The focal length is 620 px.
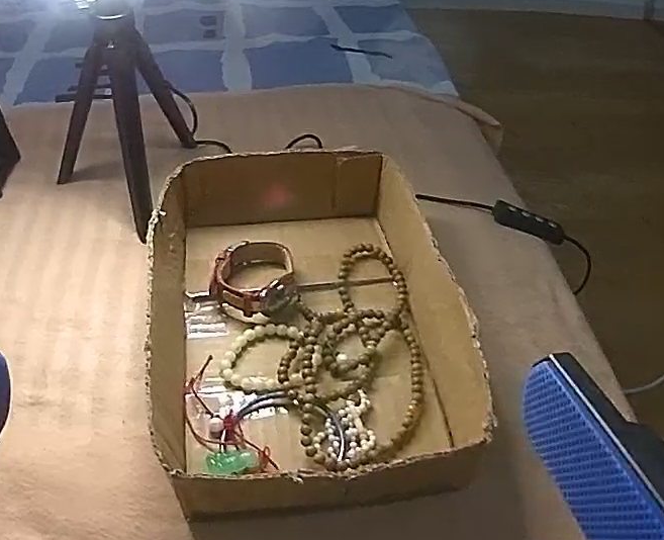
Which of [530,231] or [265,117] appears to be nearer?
[530,231]

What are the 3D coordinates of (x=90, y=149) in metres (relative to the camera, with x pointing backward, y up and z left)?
(-0.571, 0.115, 0.237)

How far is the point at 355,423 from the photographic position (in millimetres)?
358

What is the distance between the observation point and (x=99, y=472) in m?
0.335

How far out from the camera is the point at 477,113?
0.663 m

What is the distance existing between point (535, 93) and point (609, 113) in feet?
0.634

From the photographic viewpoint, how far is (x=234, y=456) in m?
0.340

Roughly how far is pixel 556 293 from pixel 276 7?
63.9 cm

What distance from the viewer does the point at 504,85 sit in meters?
1.424

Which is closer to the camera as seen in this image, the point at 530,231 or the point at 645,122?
the point at 530,231

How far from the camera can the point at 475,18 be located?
5.622 feet

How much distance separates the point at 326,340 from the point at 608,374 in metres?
0.208

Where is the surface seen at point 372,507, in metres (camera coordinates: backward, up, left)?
(-0.337, -0.136, -0.025)

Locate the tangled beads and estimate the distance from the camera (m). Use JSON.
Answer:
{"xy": [348, 376], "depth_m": 0.394}

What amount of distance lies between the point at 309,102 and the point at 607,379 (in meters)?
0.418

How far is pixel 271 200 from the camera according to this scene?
1.602 ft

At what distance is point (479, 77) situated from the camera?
143.6 centimetres

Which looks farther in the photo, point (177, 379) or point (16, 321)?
point (16, 321)
